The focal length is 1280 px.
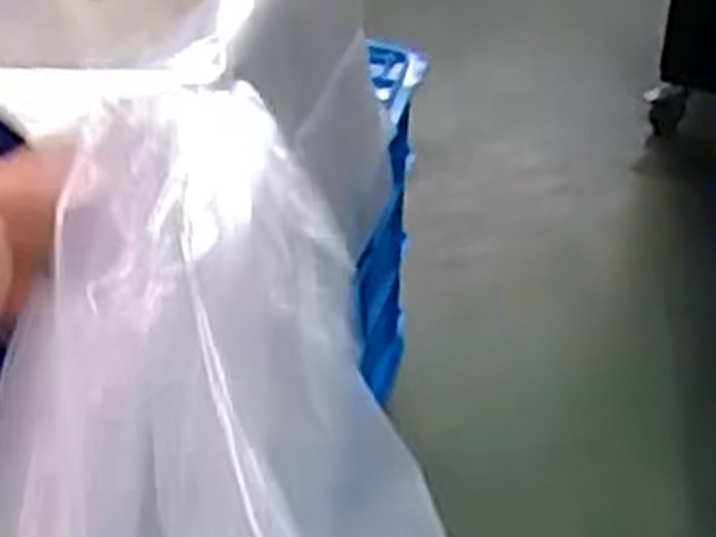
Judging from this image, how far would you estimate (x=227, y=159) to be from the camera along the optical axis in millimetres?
490

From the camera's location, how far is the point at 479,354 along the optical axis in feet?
6.186

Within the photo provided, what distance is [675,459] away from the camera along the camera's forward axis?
181.1cm

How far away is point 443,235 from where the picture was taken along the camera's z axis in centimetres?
205.9

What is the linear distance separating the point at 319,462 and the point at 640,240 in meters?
1.587

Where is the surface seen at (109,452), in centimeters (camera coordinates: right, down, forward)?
(-8.2, 6.2, 42.6)

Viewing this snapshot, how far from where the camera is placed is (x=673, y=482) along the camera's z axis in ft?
5.857

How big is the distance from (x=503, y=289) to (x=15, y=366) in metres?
1.491

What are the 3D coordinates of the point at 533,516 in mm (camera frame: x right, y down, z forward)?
(243, 343, 1738)

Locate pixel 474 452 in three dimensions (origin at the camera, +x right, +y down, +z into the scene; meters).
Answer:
(0.167, 0.263, 1.794)

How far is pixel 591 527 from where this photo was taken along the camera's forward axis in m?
1.737

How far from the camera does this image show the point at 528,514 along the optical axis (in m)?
1.737

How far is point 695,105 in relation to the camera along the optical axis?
2.222 m

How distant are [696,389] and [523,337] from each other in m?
0.272

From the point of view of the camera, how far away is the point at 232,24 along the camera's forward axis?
1.002 meters

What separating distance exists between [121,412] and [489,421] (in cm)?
142.9
